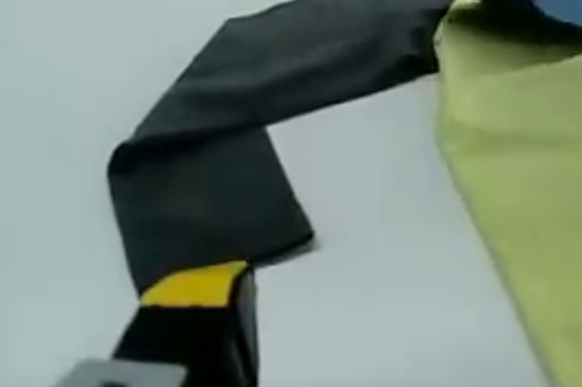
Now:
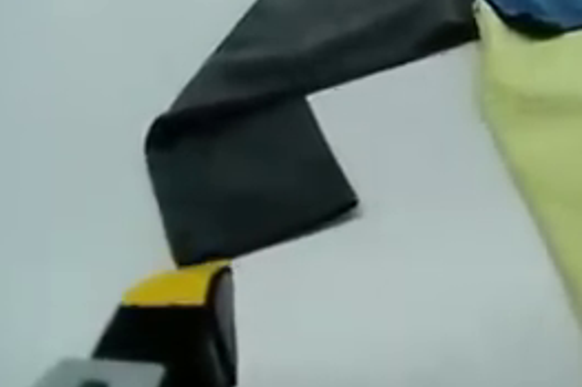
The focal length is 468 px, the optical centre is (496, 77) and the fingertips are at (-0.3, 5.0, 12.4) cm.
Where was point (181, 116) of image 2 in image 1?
[143, 143]
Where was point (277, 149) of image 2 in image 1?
[236, 179]
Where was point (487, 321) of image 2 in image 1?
[444, 356]
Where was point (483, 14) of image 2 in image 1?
[443, 46]
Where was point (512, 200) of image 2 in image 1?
[468, 235]
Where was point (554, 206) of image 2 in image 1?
[509, 242]
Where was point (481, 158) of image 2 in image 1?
[437, 192]
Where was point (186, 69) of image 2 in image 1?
[151, 97]
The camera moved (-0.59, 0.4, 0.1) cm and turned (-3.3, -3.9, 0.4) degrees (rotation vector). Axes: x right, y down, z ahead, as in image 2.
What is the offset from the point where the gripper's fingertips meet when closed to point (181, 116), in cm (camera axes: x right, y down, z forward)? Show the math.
Same point in image 1: (143, 143)
Lens distortion: too large to triangulate
Estimated depth ≈ 20.8 cm
Right of the camera ≈ -16.9 cm
Down from the camera ≈ 2.1 cm
Offset = (right, down, depth) − fingertips = (-16.9, 2.1, 20.8) − (-0.3, 5.0, 12.4) = (-16.6, -2.9, 8.4) cm
Between the fingers? no
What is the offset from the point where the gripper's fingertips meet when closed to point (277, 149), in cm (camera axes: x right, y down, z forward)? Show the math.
Same point in image 1: (236, 179)
Lens distortion: too large to triangulate
Estimated depth ≈ 20.9 cm
Right of the camera ≈ -10.7 cm
Down from the camera ≈ 3.5 cm
Offset = (right, down, depth) − fingertips = (-10.7, 3.5, 20.9) − (-0.3, 5.0, 12.4) = (-10.4, -1.5, 8.5) cm
Between the fingers? no
